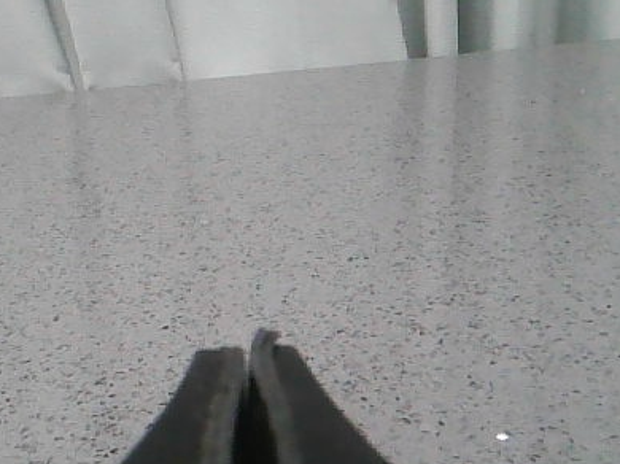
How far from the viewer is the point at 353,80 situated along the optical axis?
0.622 metres

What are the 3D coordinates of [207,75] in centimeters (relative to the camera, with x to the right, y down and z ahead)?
(-8.8, -13.5, 66.3)

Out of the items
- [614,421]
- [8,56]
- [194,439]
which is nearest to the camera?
[194,439]

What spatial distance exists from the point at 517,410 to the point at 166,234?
196mm

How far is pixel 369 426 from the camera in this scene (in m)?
0.242

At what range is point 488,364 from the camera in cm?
26.7

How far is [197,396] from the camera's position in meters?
0.100

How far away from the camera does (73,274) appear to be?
0.346 m

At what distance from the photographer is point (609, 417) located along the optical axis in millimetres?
241

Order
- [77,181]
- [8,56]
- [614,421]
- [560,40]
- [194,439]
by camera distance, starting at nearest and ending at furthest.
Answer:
[194,439], [614,421], [77,181], [8,56], [560,40]

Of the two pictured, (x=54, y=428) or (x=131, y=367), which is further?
(x=131, y=367)

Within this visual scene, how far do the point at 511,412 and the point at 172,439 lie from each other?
6.98 inches

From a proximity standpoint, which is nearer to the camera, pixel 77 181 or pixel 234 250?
pixel 234 250

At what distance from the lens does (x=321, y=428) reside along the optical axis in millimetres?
92

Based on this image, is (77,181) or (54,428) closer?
(54,428)

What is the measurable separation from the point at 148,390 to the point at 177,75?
1.449 feet

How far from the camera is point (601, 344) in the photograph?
0.275 meters

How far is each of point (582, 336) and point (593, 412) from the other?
0.138 feet

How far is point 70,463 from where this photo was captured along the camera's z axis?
0.233 m

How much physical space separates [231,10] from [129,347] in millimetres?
419

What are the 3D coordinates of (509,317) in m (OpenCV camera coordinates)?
(0.072, 0.031, 0.293)

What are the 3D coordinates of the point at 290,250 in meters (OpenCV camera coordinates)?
(-0.009, 0.008, 0.354)

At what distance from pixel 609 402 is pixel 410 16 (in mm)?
479
